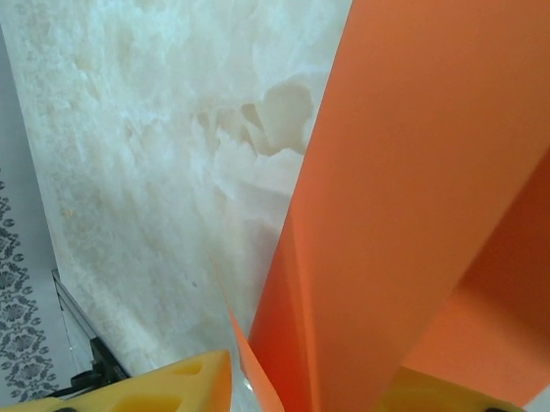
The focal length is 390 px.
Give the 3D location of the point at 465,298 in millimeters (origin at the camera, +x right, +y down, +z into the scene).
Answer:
(51, 25, 101)

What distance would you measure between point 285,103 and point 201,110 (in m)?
0.057

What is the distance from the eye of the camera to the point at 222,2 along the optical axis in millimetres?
154

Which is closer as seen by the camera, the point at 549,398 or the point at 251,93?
the point at 549,398

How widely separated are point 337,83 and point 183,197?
0.409ft

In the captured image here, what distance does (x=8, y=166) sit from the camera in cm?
55.6

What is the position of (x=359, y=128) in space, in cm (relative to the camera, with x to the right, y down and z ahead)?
(2.5, -2.3, 11.5)

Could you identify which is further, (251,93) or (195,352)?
(195,352)

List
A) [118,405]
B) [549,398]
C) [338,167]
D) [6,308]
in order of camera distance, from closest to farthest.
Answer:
[118,405] → [549,398] → [338,167] → [6,308]

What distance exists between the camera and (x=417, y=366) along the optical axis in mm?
116

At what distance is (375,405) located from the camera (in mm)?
63

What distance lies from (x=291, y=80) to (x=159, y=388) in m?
0.105

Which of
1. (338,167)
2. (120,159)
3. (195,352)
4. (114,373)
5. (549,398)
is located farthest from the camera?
(114,373)

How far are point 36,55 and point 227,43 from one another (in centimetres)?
32.5

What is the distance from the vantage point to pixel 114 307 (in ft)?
1.269

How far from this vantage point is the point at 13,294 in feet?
1.982

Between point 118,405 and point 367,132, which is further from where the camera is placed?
point 367,132

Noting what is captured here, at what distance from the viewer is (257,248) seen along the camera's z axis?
17.3 centimetres

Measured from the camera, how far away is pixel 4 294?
59.7cm

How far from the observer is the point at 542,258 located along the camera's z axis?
0.086m

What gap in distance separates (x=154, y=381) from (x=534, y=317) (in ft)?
0.287

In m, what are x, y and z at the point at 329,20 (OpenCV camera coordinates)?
(0.017, -0.056, 0.119)

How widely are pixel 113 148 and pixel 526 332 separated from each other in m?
0.271
